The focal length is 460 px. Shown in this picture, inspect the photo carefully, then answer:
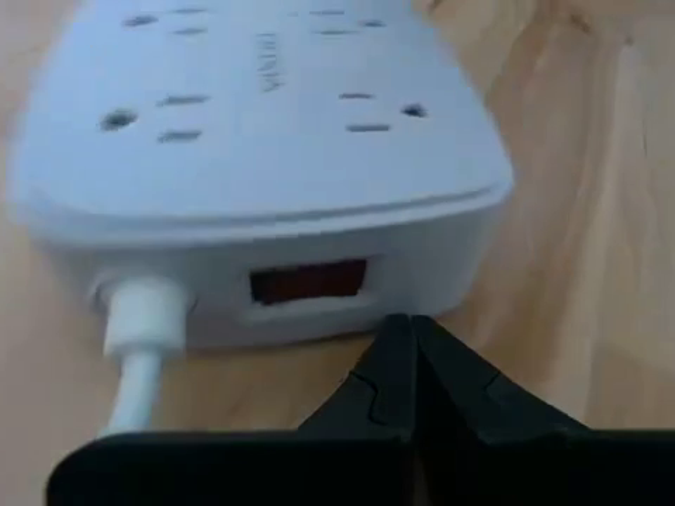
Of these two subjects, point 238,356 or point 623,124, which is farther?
point 623,124

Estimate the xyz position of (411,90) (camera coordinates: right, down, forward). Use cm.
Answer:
(1.6, -3.5, 9.8)

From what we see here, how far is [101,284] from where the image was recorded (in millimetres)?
80

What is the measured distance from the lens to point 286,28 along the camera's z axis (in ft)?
0.368

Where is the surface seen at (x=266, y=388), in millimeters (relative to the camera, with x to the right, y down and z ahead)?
(-16, 30, 102)

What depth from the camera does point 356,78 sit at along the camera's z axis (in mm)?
100

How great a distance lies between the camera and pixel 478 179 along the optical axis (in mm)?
84

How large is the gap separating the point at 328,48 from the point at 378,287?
0.057 metres

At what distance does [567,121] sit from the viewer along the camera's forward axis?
0.603ft

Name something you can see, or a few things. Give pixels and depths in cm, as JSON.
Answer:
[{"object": "white power strip", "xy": [260, 156], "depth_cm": 8.5}]

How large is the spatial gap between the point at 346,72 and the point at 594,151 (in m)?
0.121

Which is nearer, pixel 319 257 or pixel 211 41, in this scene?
pixel 319 257

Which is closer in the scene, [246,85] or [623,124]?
[246,85]

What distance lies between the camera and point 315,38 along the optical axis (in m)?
0.110

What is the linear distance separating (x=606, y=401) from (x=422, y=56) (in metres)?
0.093

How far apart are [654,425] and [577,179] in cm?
9.0

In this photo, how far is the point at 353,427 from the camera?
0.057 m

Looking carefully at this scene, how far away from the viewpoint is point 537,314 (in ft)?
0.393
